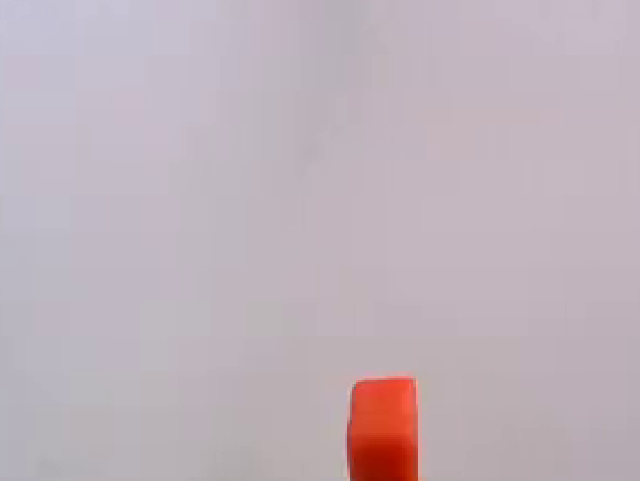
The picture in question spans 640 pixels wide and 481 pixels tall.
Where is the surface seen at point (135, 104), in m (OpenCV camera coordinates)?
(-0.134, -0.100, 0.652)

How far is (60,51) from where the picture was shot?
0.565m

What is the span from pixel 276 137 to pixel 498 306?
287 mm

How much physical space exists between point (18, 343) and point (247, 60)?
0.310 metres

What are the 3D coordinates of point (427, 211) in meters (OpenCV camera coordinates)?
(0.116, -0.030, 0.912)

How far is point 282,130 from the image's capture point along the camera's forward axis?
2.852 feet

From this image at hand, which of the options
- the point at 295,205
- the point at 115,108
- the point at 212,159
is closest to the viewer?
the point at 115,108

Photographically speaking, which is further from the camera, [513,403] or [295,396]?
[295,396]

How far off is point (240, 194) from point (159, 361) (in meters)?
0.174

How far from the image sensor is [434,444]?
0.929 meters

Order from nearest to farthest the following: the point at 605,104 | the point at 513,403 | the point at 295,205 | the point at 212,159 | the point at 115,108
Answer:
1. the point at 115,108
2. the point at 212,159
3. the point at 605,104
4. the point at 513,403
5. the point at 295,205

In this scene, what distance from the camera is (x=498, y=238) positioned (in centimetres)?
88.4

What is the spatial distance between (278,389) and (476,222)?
1.001 feet

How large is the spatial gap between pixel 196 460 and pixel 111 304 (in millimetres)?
309

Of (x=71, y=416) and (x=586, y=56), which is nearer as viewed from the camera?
(x=71, y=416)

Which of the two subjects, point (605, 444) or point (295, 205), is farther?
point (295, 205)

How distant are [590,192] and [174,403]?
1.522ft

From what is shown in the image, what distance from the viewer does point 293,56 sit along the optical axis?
84.3cm

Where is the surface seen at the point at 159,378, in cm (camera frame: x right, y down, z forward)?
(-14.9, 13.0, 82.0)

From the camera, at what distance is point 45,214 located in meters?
0.604

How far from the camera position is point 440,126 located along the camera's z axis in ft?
2.949

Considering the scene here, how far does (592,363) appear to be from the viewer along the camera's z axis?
854 mm

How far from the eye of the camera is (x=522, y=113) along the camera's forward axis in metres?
0.864
